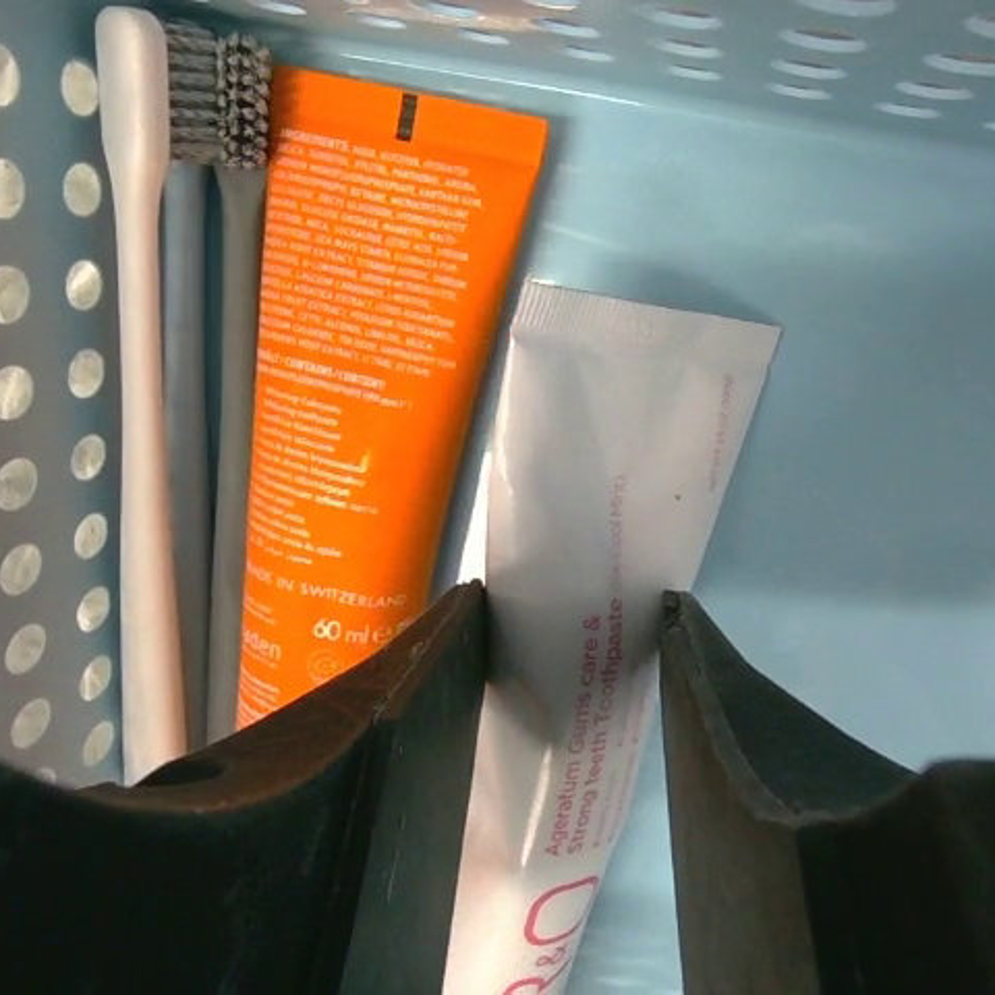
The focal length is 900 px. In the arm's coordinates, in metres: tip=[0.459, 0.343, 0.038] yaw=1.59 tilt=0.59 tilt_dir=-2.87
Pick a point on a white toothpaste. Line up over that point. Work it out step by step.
White toothpaste: at (606, 521)
Going straight down, the gripper lands at: (570, 606)
Gap right in the image ≈ 0.007 m
Gap up in the image ≈ 0.018 m
Image right, in the arm's axes = (cos(yaw), sin(yaw)) = (cos(1.59), sin(1.59)) = (-0.019, 1.000)
Image up, in the arm's axes = (-sin(yaw), cos(yaw)) = (-1.000, -0.019)
Move = gap right × image right + gap up × image up = 0.007 × (-0.019, 1.000) + 0.018 × (-1.000, -0.019) = (-0.018, 0.007) m
Goal = tip + move = (0.459, 0.343) + (-0.018, 0.007) = (0.441, 0.350) m
Distance to move = √((-0.018)² + 0.007²) = 0.019 m
Lined up before moving (within 0.02 m)? 0.019 < 0.02, so yes
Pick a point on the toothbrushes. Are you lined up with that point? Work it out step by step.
Toothbrushes: at (141, 413)
Going straight down, the gripper lands at: (570, 606)
Gap right in the image ≈ -0.068 m
Gap up in the image ≈ 0.032 m
Image right, in the arm's axes = (cos(yaw), sin(yaw)) = (cos(1.59), sin(1.59)) = (-0.019, 1.000)
Image up, in the arm's axes = (-sin(yaw), cos(yaw)) = (-1.000, -0.019)
Move = gap right × image right + gap up × image up = -0.068 × (-0.019, 1.000) + 0.032 × (-1.000, -0.019) = (-0.031, -0.069) m
Goal = tip + move = (0.459, 0.343) + (-0.031, -0.069) = (0.428, 0.274) m
Distance to move = √((-0.031)² + (-0.069)²) = 0.076 m
Lined up (within 0.02 m)? 0.076 ≥ 0.02, so no
